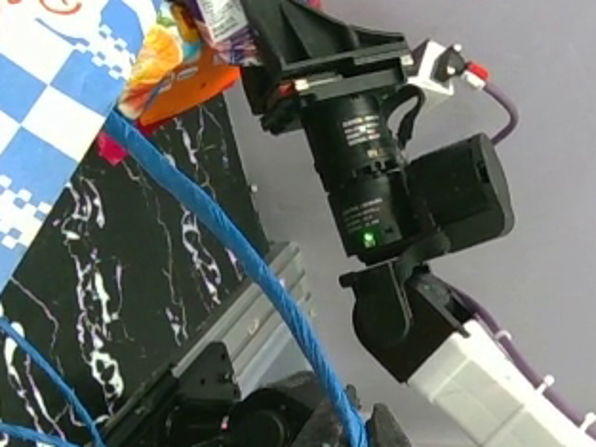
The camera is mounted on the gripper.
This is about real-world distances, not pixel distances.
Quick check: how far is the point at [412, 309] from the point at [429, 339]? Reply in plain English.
About 2.3 cm.
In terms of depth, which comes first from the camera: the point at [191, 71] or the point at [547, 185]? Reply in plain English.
The point at [191, 71], by the look of it.
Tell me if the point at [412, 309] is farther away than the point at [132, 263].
No.
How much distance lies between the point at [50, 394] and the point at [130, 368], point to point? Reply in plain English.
Close to 8.4 cm.
